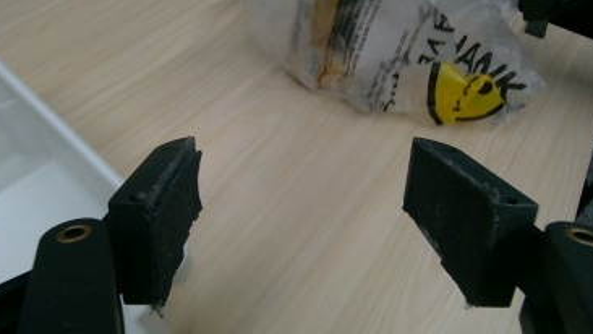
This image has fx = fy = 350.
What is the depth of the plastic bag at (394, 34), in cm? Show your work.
Actual size ≈ 21.6 cm
Edges: (255, 34), (512, 34)
Size in the image = 512 − 255 = 257 px
Depth = focal length × actual size / size in the image = 350 × 21.6 / 257 = 29.4 cm
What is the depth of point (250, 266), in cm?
22.9
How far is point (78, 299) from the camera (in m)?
0.05
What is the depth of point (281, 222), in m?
0.25
